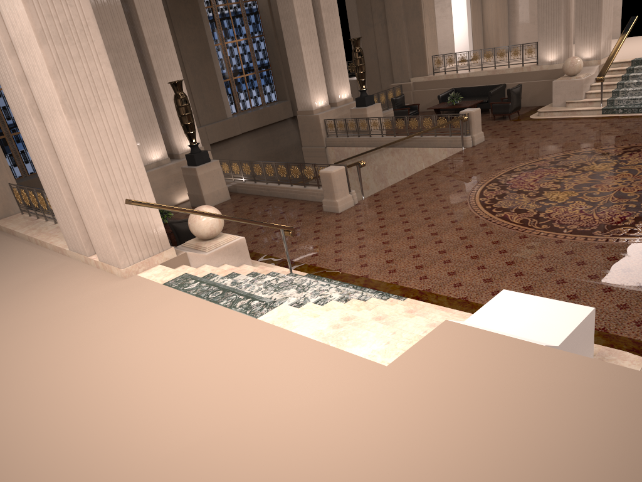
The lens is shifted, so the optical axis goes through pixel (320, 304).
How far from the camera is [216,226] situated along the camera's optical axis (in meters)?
7.72

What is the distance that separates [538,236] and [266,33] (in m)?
19.3

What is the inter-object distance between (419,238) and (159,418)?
5833 millimetres

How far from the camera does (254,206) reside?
1230cm

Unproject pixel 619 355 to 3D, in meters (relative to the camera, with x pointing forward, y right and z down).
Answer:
(4.98, 2.69, 0.46)

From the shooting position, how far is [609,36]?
14876 millimetres

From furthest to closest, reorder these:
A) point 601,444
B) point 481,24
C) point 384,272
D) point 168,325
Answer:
point 481,24 > point 384,272 > point 168,325 > point 601,444

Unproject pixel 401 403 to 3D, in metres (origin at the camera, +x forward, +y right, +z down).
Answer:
(3.65, 0.53, 0.65)

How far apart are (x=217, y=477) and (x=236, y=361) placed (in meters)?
1.33

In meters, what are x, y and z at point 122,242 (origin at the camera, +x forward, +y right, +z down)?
(6.68, -2.40, -0.75)

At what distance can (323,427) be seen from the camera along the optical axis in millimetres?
3581

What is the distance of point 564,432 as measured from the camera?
3.14 meters

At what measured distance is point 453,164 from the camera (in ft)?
40.6

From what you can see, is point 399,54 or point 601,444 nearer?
point 601,444

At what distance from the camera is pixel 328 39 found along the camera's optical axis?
16.5 metres

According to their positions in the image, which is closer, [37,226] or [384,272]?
[384,272]

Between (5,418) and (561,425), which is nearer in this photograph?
(561,425)

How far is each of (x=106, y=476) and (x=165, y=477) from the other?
1.42 ft

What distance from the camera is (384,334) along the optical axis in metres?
4.75

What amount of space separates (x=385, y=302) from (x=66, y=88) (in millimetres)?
4125

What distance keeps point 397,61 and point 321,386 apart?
1805 cm

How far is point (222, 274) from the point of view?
278 inches

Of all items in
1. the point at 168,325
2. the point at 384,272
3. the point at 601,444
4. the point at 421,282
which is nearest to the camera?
the point at 601,444
